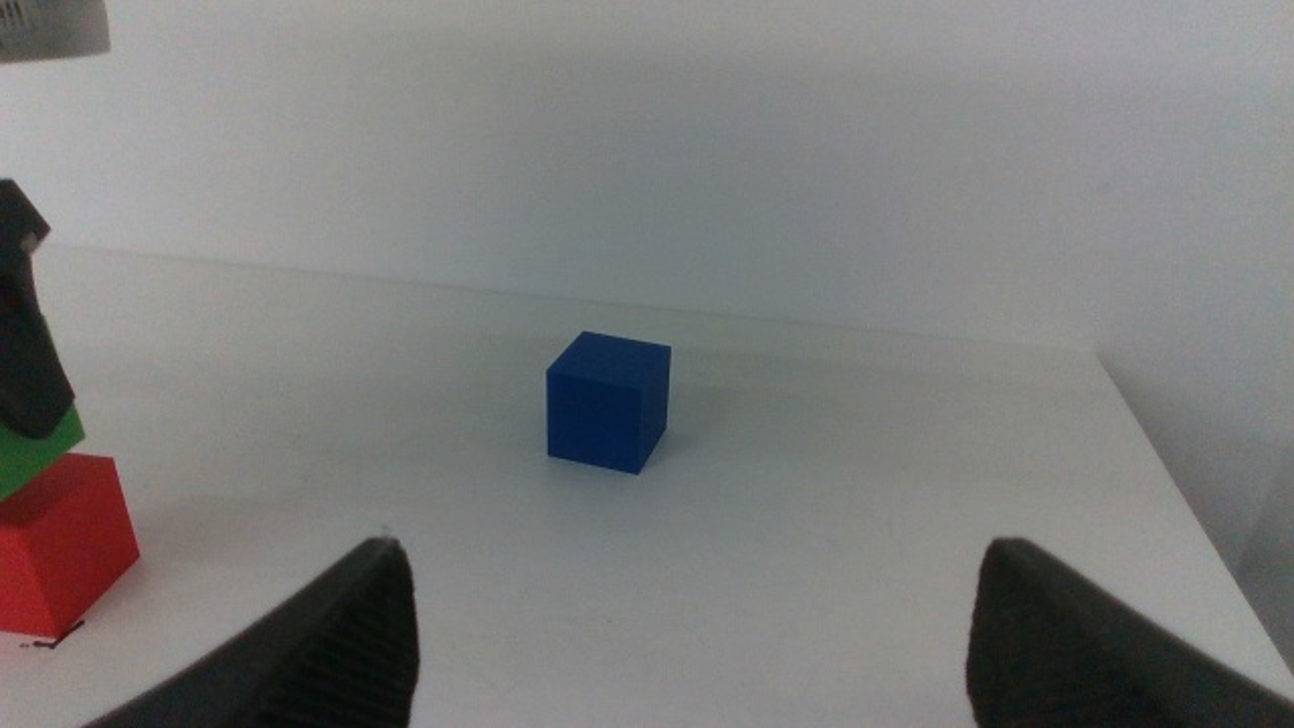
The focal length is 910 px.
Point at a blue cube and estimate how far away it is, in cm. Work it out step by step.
Location: (605, 401)
Endpoints: (595, 466), (616, 336)
Size in pixels = √((616 - 595)² + (466 - 336)²) = 132 px
True size ≈ 6.9 cm
Depth = focal length × true size / size in pixels = 910 × 6.9 / 132 = 47.6 cm
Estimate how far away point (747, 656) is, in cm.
35.3
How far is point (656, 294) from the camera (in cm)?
64.6
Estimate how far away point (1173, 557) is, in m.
0.418
